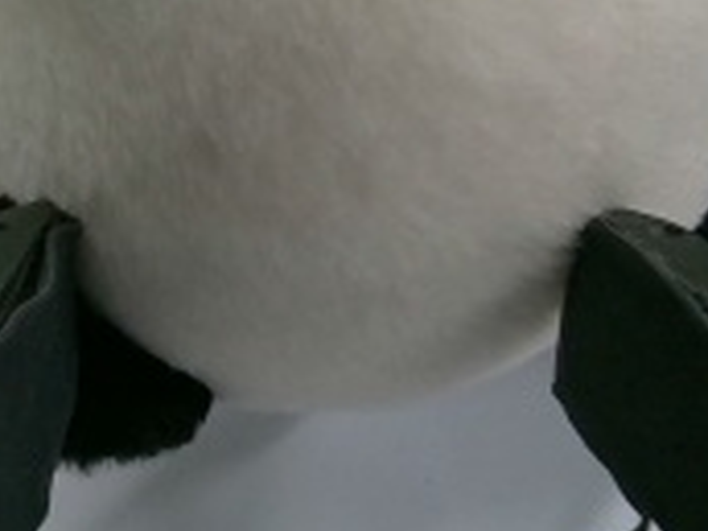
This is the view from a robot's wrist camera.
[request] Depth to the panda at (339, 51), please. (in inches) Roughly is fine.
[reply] 3 in
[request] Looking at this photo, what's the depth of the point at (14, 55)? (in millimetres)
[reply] 87 mm
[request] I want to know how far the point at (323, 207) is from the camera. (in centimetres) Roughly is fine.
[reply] 9 cm
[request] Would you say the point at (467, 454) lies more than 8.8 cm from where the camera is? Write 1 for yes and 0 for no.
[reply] 1
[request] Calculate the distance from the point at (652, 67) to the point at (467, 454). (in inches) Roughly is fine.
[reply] 4 in
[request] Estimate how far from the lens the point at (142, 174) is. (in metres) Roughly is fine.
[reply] 0.09 m
